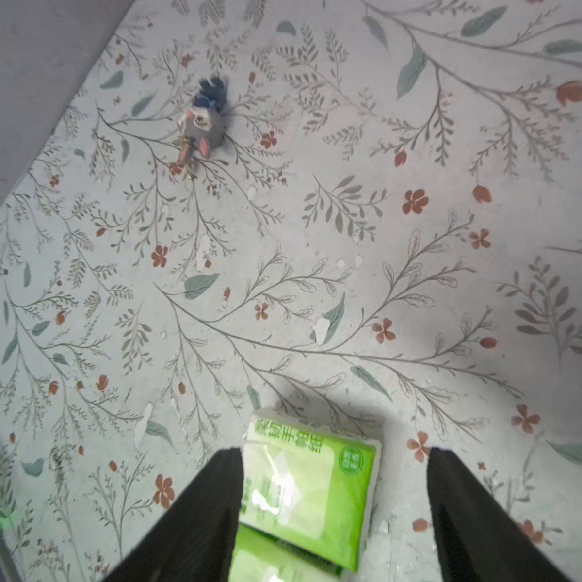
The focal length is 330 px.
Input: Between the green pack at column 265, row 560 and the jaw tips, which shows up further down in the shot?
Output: The green pack at column 265, row 560
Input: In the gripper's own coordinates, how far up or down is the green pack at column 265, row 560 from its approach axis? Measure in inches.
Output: Down: 4.0 inches
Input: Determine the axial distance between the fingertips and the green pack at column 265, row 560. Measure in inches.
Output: 1.0 inches
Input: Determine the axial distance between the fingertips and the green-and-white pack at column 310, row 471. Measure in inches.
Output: 1.8 inches
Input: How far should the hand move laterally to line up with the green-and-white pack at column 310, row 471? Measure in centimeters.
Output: Left: 1.3 centimeters
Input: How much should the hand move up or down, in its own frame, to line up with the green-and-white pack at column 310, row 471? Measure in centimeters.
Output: Down: 6.6 centimeters
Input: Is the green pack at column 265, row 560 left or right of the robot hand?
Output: Left
